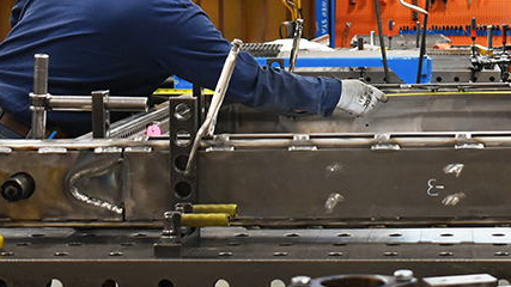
1. Depth of the blue work shirt seen at (126, 38) from the viewer, in m? A rough figure will do. Format: JSON
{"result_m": 2.4}
